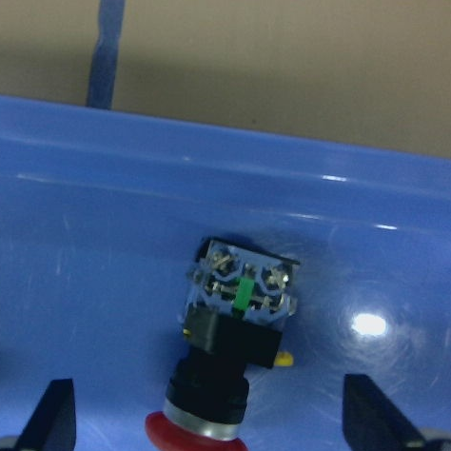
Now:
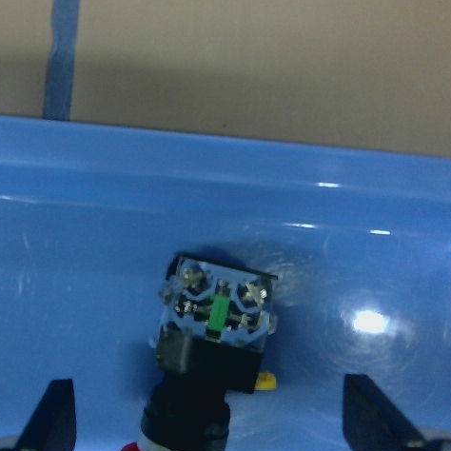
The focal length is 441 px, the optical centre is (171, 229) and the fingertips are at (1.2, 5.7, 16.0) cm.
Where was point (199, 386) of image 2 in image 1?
[223, 360]
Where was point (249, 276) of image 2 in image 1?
[273, 261]
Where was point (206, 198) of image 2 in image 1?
[236, 188]
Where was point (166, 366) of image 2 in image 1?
[194, 340]
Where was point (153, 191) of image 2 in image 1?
[187, 179]
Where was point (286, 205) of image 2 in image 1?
[307, 197]
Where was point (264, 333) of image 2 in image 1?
[285, 314]
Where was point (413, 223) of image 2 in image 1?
[425, 220]
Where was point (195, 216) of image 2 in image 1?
[223, 205]
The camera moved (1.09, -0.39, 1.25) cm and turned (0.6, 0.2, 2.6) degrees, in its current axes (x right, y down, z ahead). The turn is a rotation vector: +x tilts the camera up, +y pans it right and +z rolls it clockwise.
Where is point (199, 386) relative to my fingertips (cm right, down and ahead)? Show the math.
Match in image 1: (223, 360)
Lens distortion: small
Without the rotation = (223, 360) rotated by (-0.6, -0.2, -2.6) degrees = (228, 363)
Shift in x = 228 − 199 = 29 px
Pixels from centre = 228 − 171 = 57 px
Depth = (focal length × move right − pixels from centre × move ahead) ÷ shift = (441 × 1.09 − 57 × 1.25) ÷ 29 = (480.69 − 71.25) ÷ 29 = 409.44 ÷ 29 = 14.1 cm
Right of the camera = (x − centre x) × depth ÷ focal length = (199 − 171) × 14.1 ÷ 441 = 0.9 cm
Down from the camera = (y − centre y) × depth ÷ focal length = (386 − 229) × 14.1 ÷ 441 = 5.0 cm
From the fingertips = (right, down, depth) − fingertips = (0.9, 5.0, 14.1) − (1.2, 5.7, 16.0) = (-0.3, -0.7, -1.9) cm
If I closed now, would that point be between the fingertips? yes
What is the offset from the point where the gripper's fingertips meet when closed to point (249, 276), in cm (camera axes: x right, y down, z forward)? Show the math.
Match in image 1: (273, 261)
Lens distortion: small
Without the rotation = (273, 261) rotated by (-0.6, -0.2, -2.6) degrees = (273, 261)
Shift in x = 273 − 249 = 24 px
Pixels from centre = 273 − 171 = 102 px
Depth = (focal length × move right − pixels from centre × move ahead) ÷ shift = (441 × 1.09 − 102 × 1.25) ÷ 24 = (480.69 − 127.5) ÷ 24 = 353.19 ÷ 24 = 14.7 cm
Right of the camera = (x − centre x) × depth ÷ focal length = (249 − 171) × 14.7 ÷ 441 = 2.6 cm
Down from the camera = (y − centre y) × depth ÷ focal length = (276 − 229) × 14.7 ÷ 441 = 1.6 cm
From the fingertips = (right, down, depth) − fingertips = (2.6, 1.6, 14.7) − (1.2, 5.7, 16.0) = (1.4, -4.1, -1.3) cm
If I closed now, would that point be between the fingertips? no
